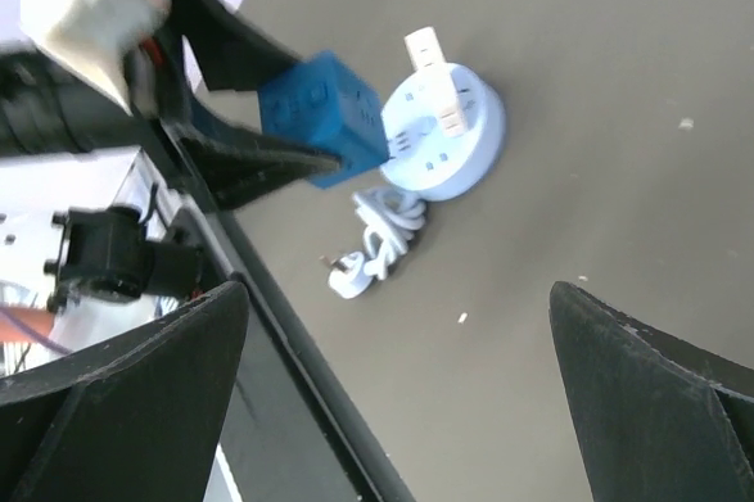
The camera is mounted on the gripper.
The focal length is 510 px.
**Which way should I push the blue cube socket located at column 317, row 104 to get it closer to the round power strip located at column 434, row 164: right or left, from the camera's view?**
right

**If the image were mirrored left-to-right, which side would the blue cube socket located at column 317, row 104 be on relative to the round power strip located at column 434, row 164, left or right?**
right

